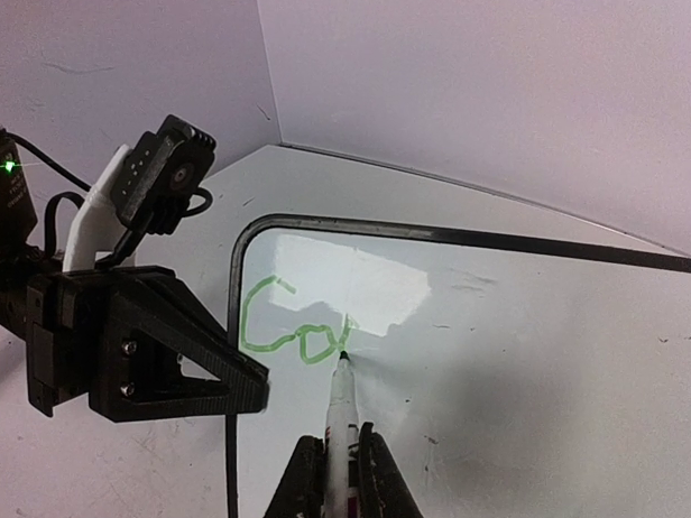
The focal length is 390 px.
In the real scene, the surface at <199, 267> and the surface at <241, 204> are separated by fifteen centimetres, point to point.
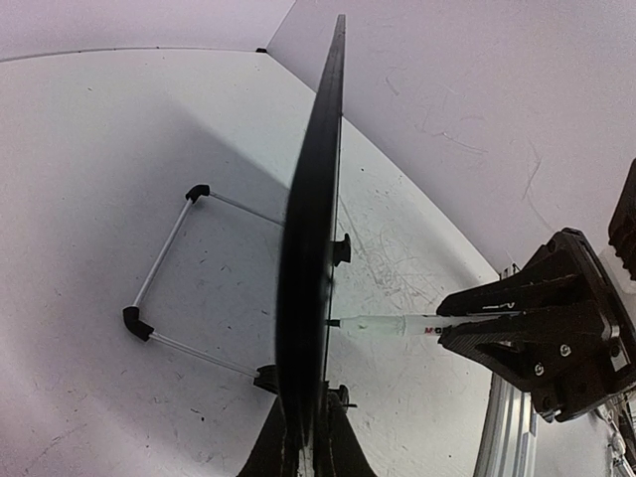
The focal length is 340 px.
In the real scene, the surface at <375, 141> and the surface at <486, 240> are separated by thirty-one centimetres, point to point.
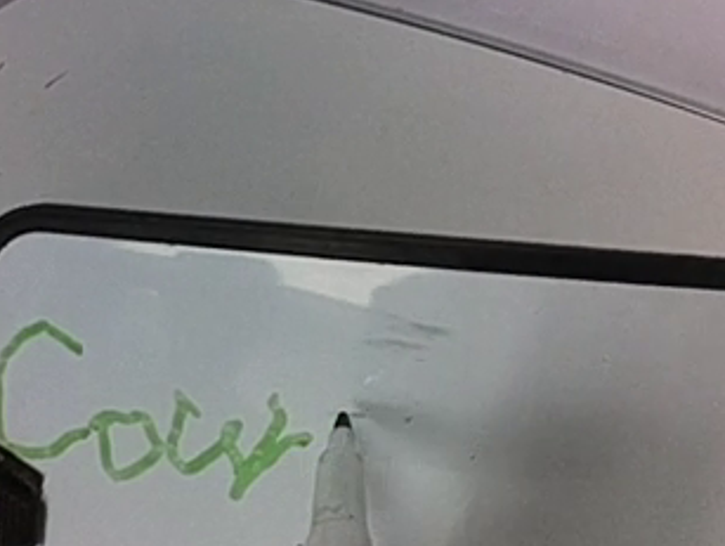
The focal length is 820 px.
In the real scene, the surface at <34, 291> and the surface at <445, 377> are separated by nine centimetres, point to point.
